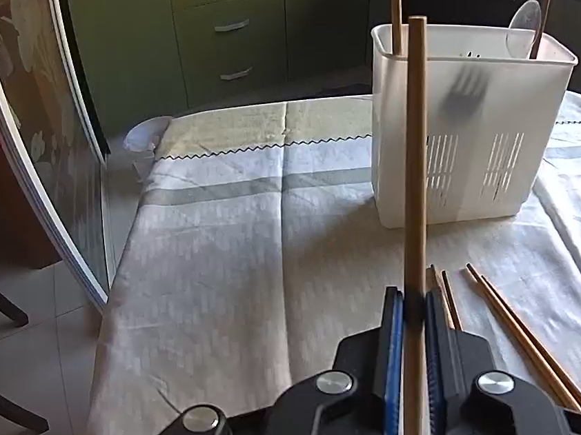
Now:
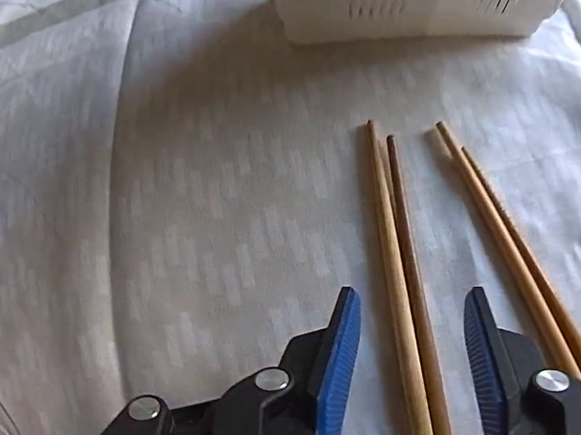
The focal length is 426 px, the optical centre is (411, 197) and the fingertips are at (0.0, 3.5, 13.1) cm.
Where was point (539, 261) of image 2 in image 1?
[530, 328]
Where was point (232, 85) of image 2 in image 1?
[353, 248]
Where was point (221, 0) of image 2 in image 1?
[337, 201]
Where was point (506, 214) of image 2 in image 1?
[509, 306]
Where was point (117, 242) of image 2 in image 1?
[292, 322]
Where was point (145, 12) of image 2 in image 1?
[289, 202]
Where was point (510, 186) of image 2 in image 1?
[509, 294]
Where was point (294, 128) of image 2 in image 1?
[392, 269]
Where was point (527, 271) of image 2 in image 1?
[523, 334]
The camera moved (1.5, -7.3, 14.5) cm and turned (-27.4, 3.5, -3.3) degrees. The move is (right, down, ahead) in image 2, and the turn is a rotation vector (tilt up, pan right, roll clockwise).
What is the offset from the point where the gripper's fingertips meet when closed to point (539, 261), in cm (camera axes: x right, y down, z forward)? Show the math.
In image 1: (530, 328)
Lens distortion: too large to triangulate
Depth by eye: about 16.6 cm
Right of the camera: about 5.2 cm
Down from the camera: about 2.6 cm
From the fingertips = (right, down, depth) - fingertips = (5.2, 2.6, 16.6) - (0.0, 3.5, 13.1) = (5.2, -0.9, 3.5) cm
Between the fingers? no
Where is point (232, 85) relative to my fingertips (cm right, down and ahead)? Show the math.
In image 1: (353, 248)
Lens distortion: too large to triangulate
Depth by eye: about 17.0 cm
Right of the camera: about -7.8 cm
Down from the camera: about -4.9 cm
From the fingertips = (right, down, depth) - fingertips = (-7.8, -4.9, 17.0) - (0.0, 3.5, 13.1) = (-7.8, -8.4, 3.9) cm
Between the fingers? no
